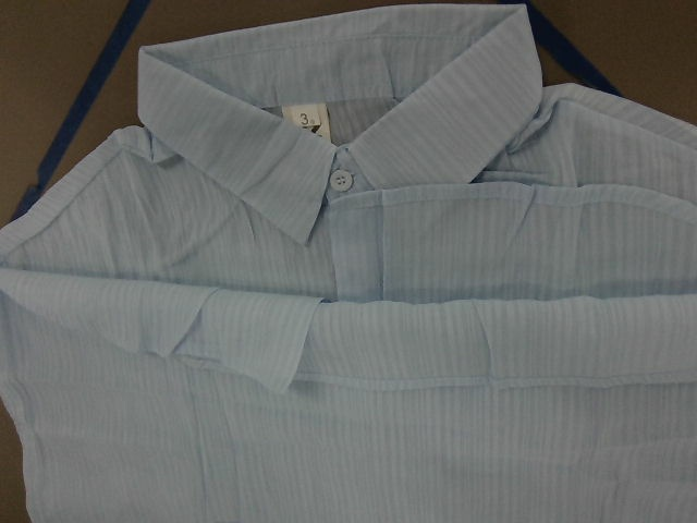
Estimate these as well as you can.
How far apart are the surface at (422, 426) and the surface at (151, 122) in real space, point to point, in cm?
24.7

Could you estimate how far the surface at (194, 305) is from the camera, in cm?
32.1

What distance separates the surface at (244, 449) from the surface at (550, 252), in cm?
24.5

